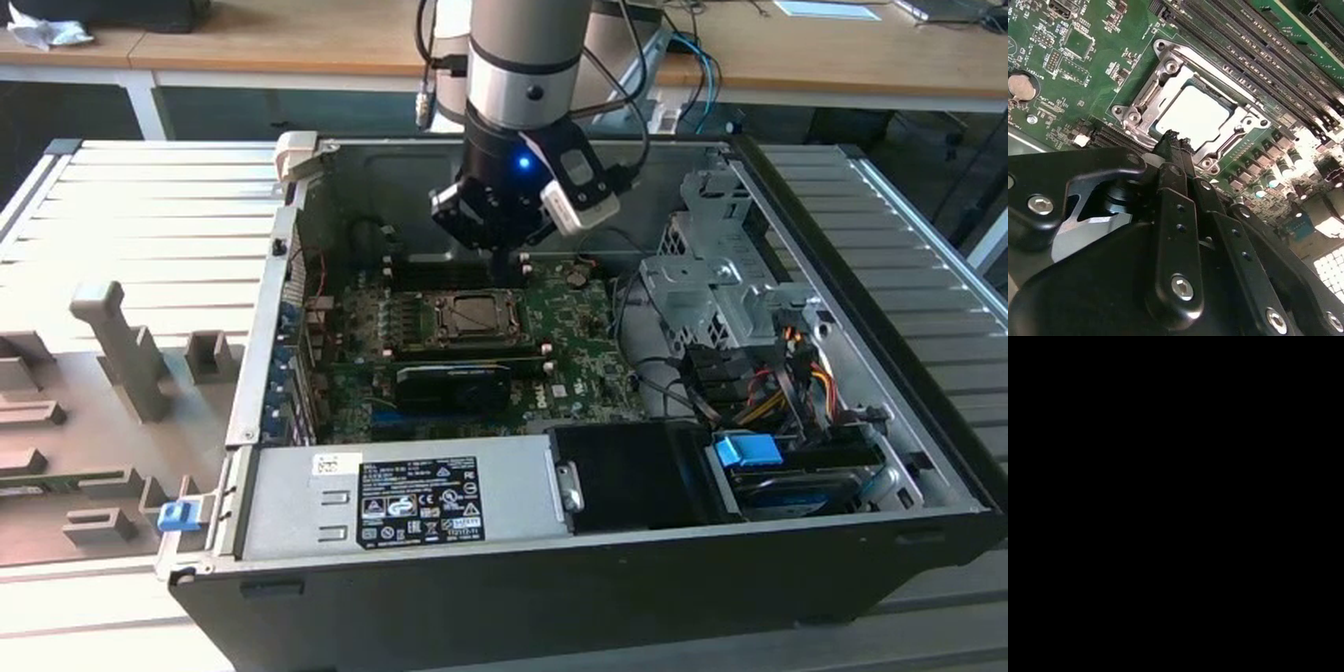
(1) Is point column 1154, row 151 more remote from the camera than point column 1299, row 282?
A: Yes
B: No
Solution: A
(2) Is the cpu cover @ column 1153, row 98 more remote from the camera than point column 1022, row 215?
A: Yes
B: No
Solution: A
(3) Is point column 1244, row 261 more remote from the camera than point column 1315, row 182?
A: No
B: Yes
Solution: A
